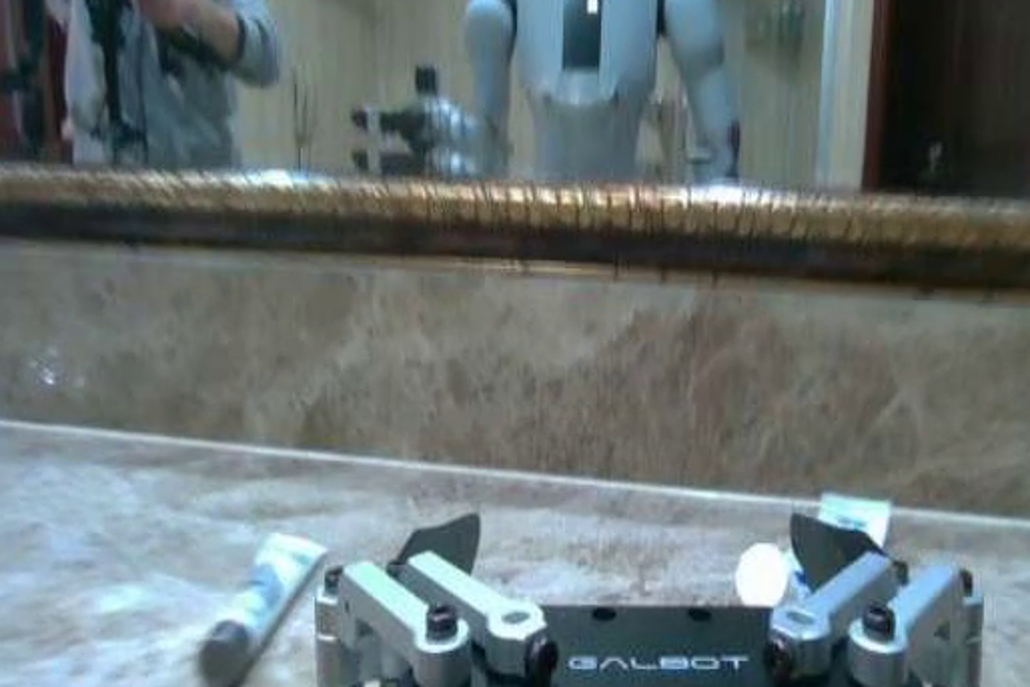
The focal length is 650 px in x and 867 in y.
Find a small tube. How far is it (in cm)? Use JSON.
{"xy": [257, 605], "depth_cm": 35.2}
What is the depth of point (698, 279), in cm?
49.7
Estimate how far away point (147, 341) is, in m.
0.56
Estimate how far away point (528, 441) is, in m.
0.53
